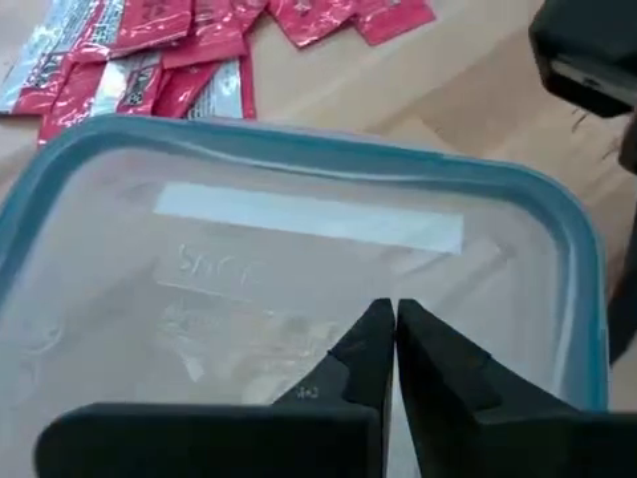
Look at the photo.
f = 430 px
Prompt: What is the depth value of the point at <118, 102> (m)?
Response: It's roughly 0.229 m from the lens.

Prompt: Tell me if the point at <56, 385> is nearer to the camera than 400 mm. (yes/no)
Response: Yes.

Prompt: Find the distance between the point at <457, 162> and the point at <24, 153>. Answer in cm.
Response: Estimated: 22.4 cm.

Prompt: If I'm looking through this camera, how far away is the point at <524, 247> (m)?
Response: Its depth is about 0.178 m.

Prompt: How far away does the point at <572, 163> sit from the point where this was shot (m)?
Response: Maybe 0.191 m.

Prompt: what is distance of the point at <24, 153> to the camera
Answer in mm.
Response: Roughly 236 mm.

